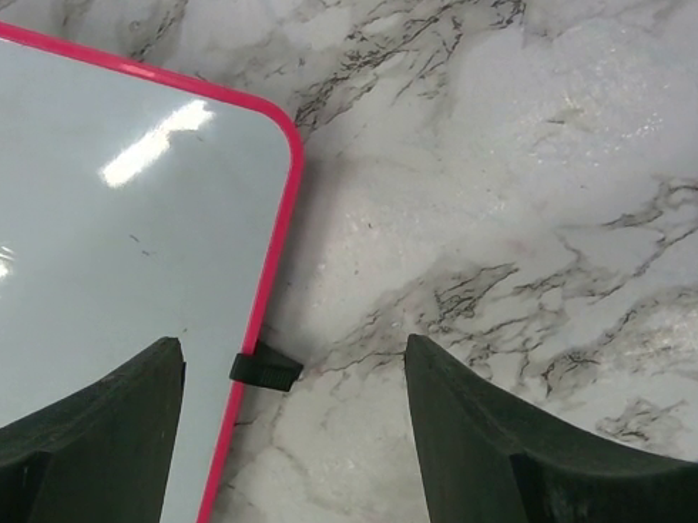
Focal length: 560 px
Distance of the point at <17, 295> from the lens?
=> about 24.1 cm
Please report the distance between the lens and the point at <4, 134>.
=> about 22.3 cm
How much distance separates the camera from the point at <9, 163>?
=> about 22.6 cm
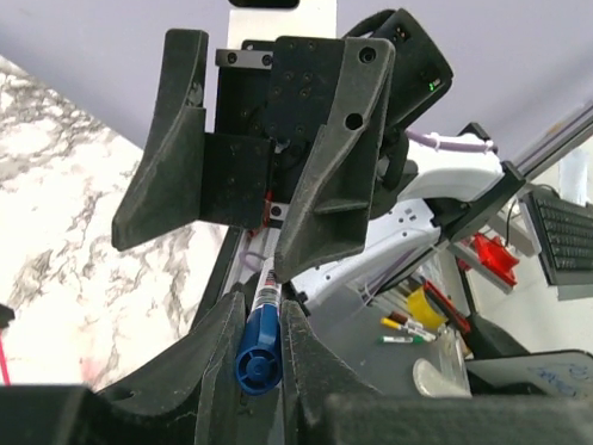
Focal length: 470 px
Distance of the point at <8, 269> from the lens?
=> about 52.7 cm
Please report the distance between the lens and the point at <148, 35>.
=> about 73.6 cm
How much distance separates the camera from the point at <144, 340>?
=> about 58.0 cm
